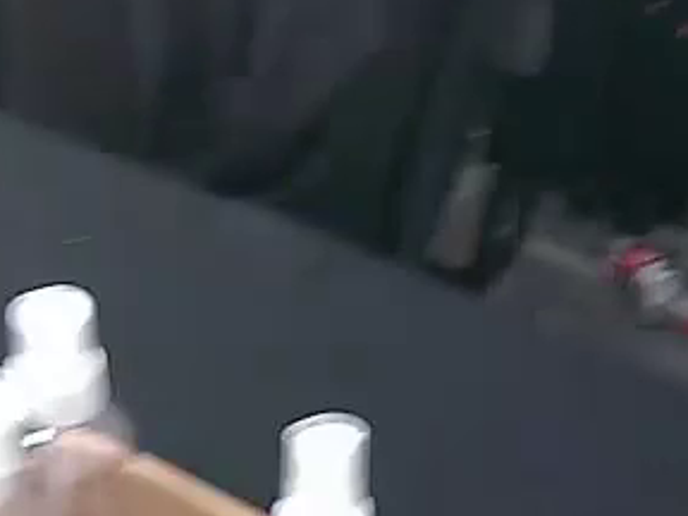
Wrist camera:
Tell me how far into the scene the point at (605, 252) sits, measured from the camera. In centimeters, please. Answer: Approximately 153.2cm.
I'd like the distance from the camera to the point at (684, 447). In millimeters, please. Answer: 466mm, roughly.
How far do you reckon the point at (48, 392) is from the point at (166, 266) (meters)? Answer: ~0.203m
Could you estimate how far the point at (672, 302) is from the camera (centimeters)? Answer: That's 144.6cm.
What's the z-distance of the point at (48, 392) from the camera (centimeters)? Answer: It's about 31.6cm away.
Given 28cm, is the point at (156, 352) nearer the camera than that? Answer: no
